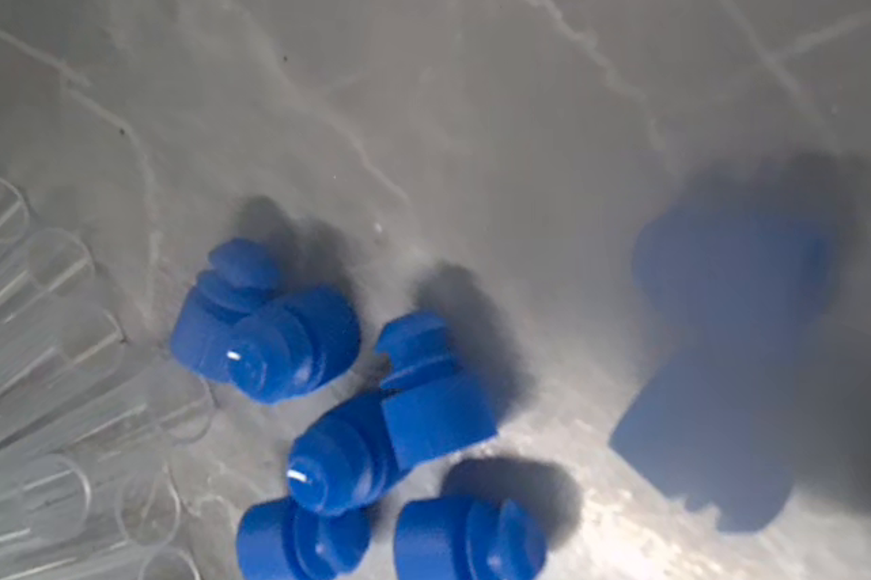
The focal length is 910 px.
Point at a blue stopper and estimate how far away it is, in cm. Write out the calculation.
Pixel: (473, 553)
Endpoints: (393, 550), (546, 550)
Size in pixels = 546 - 393 = 153 px
True size ~ 2.3 cm
Distance from the camera = focal length * true size / size in pixels = 910 * 2.3 / 153 = 13.7 cm
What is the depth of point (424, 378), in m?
0.13
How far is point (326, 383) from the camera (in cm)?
15.1
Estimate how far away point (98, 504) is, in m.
0.20
